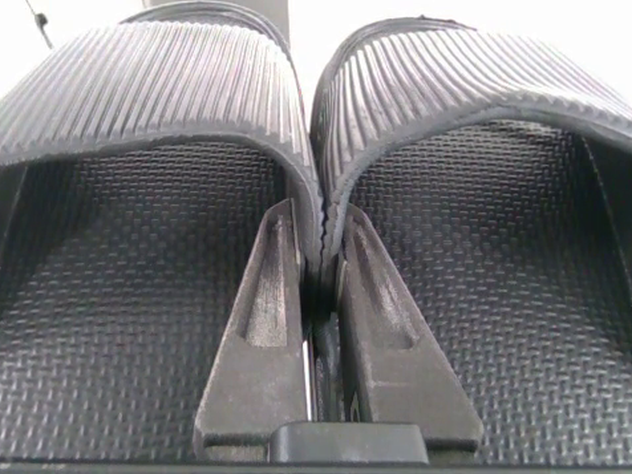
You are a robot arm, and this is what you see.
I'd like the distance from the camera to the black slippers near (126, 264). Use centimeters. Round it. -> Approx. 12 centimetres
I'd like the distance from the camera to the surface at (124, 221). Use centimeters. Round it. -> Approx. 12 centimetres
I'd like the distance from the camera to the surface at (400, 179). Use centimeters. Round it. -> Approx. 13 centimetres
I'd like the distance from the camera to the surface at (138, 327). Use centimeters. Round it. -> Approx. 11 centimetres
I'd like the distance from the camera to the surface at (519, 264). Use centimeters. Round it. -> Approx. 13 centimetres
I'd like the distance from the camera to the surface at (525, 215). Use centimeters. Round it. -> Approx. 13 centimetres
